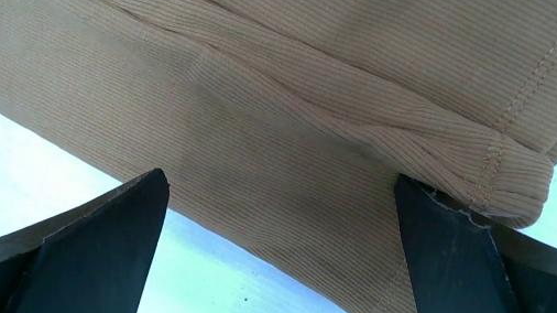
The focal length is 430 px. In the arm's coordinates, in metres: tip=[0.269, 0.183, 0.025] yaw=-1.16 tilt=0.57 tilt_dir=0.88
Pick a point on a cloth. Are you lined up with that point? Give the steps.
Cloth: pixel (290, 38)
Going straight down, the gripper lands at: (288, 171)
Gap right in the image ≈ 0.000 m
Gap up in the image ≈ 0.048 m
Image right, in the arm's axes = (cos(yaw), sin(yaw)) = (cos(-1.16), sin(-1.16)) = (0.399, -0.917)
Image up, in the arm's axes = (-sin(yaw), cos(yaw)) = (0.917, 0.399)
Move = gap right × image right + gap up × image up = 0.000 × (0.399, -0.917) + 0.048 × (0.917, 0.399) = (0.044, 0.019) m
Target = tip + move = (0.269, 0.183) + (0.044, 0.019) = (0.313, 0.202) m
Distance to move = √(0.044² + 0.019²) = 0.048 m
Lined up (within 0.02 m)? 0.048 ≥ 0.02, so no
